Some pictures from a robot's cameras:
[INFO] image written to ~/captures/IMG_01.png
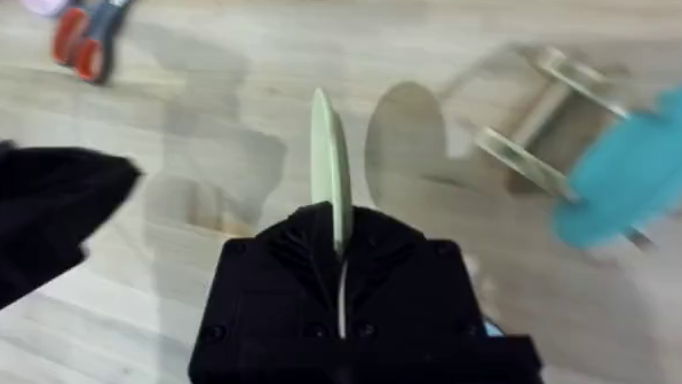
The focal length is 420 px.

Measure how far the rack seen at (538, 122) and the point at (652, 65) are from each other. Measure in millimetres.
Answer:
roughly 79 millimeters
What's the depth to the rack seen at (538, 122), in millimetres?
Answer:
roughly 304 millimeters
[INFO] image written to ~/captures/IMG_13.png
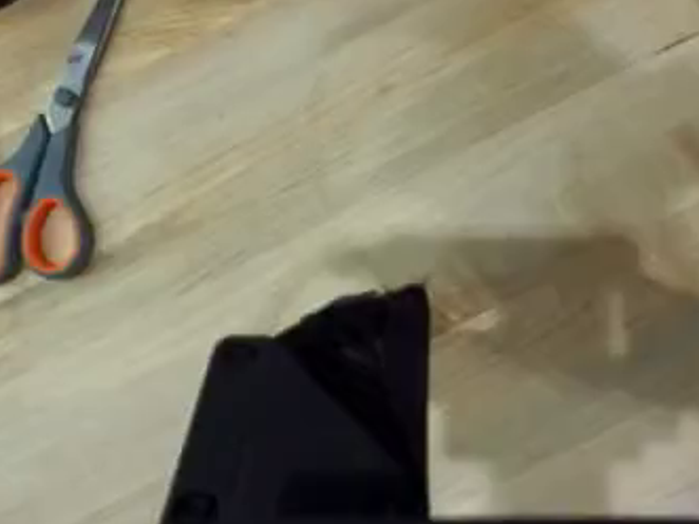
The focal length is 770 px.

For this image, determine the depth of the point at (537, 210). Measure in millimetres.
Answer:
roughly 445 millimeters
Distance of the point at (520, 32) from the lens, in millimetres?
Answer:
roughly 455 millimeters
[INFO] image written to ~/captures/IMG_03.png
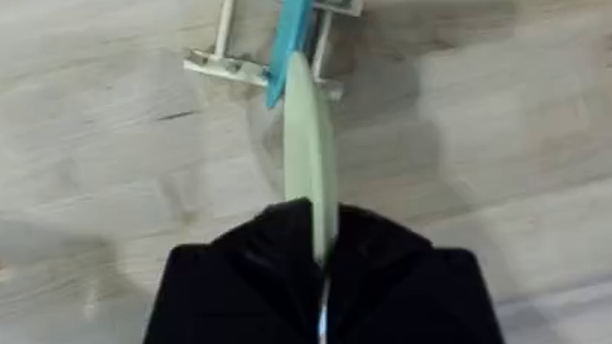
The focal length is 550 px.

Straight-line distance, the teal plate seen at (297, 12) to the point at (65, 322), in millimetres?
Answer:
roughly 330 millimeters
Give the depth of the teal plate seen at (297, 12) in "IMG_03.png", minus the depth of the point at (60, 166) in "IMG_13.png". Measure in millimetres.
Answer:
-137 millimeters
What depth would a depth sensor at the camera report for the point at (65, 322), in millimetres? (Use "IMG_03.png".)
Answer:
roughly 470 millimeters
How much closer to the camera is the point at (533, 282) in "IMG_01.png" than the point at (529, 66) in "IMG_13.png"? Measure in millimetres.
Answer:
120 millimeters
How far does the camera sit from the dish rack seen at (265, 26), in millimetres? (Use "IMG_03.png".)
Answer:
roughly 438 millimeters
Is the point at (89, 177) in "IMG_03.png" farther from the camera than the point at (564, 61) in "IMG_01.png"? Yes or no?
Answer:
yes
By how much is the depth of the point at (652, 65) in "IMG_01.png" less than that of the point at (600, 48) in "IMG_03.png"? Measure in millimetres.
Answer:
157 millimeters
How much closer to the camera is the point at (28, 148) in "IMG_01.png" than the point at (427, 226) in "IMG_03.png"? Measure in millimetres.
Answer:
222 millimeters
